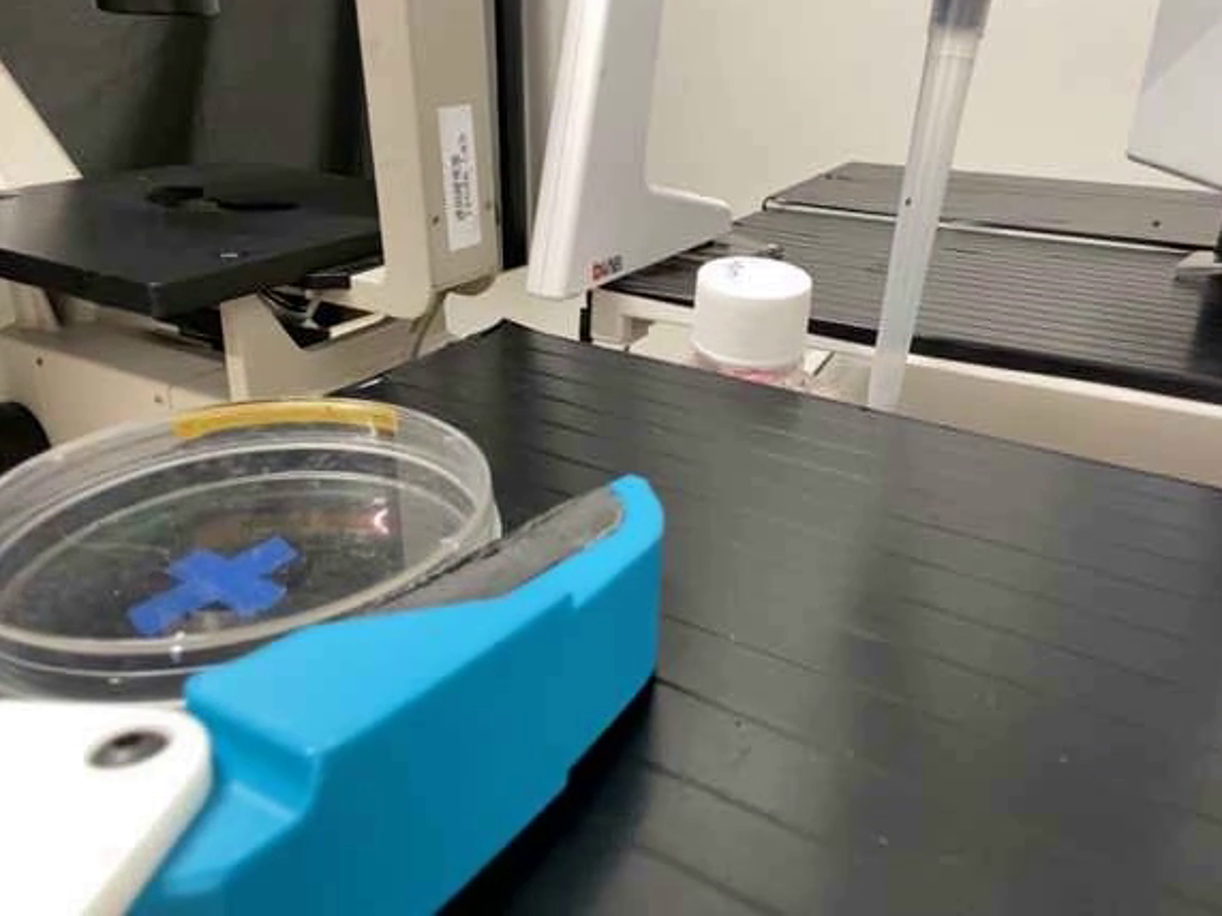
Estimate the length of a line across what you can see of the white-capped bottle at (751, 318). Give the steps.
True size ≈ 4.0 cm
Edge pixels: (693, 312), (808, 324)
Apparent size = √((808 - 693)² + (324 - 312)²) = 116 px
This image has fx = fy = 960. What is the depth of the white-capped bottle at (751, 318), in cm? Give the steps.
Distance from the camera = focal length · true size / apparent size = 960 · 4.0 / 116 = 33.1 cm
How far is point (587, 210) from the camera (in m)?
0.418
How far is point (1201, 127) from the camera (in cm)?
50.2
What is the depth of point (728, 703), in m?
0.159
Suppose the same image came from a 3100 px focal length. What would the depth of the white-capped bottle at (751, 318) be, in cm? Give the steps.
Distance from the camera = focal length · true size / apparent size = 3100 · 4.0 / 116 = 106.9 cm
